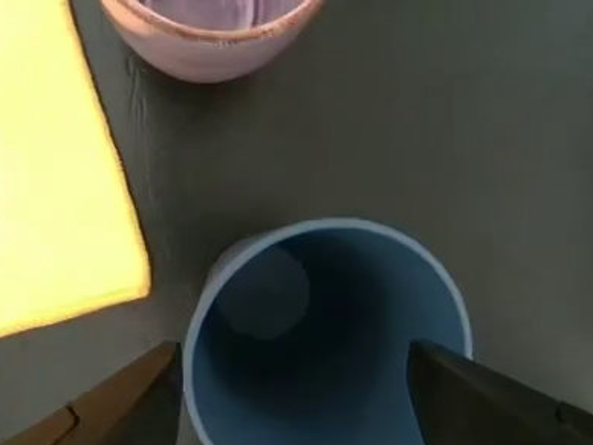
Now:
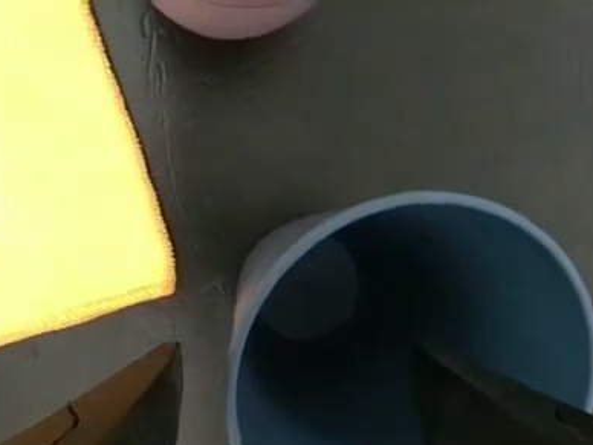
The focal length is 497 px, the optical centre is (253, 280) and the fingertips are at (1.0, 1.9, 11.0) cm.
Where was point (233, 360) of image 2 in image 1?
[189, 351]
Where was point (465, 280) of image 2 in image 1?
[386, 293]
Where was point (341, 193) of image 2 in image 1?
[293, 211]
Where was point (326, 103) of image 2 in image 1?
[283, 136]
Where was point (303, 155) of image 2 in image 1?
[262, 179]
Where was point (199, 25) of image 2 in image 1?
[176, 70]
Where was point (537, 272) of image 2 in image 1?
[434, 293]
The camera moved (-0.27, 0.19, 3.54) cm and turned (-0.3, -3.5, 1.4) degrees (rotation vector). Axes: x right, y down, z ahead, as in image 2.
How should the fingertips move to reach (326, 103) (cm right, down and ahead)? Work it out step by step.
Match in image 1: (283, 136)
Lens distortion: small
Corrected for the turn = (283, 136) rotated by (0.3, 3.5, -1.4) degrees = (310, 131)
Parallax in y = 131 - 103 = 28 px
Pixels from centre = 131 - 280 = -149 px
Depth = (focal length * move down - pixels from centre * move ahead) / parallax = (497 * 0.19 - (-149) * 3.54) / 28 = (94.43 - (-527.46)) / 28 = 621.89 / 28 = 22.2 cm
Right of the camera = (x - centre x) * depth / focal length = (326 - 253) * 22.2 / 497 = 3.3 cm
Down from the camera = (y - centre y) * depth / focal length = (103 - 280) * 22.2 / 497 = -7.9 cm
From the fingertips = (right, down, depth) - fingertips = (3.3, -7.9, 22.2) - (1.0, 1.9, 11.0) = (2.3, -9.8, 11.2) cm
Between the fingers? no
